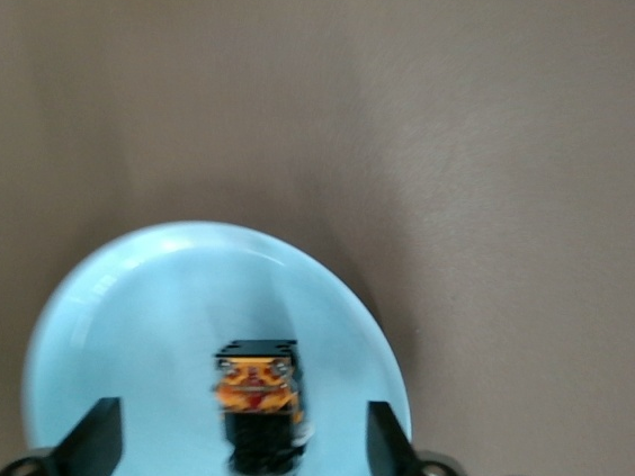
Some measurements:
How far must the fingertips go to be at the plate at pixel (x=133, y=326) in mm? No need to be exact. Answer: approximately 83 mm
